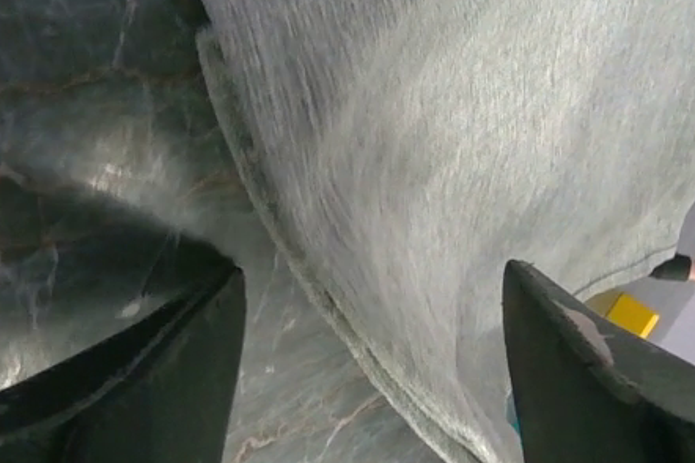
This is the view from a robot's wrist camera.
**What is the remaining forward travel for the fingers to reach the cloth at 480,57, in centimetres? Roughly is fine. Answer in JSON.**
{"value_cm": 5}

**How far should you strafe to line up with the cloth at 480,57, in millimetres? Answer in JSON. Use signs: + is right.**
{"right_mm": 27}

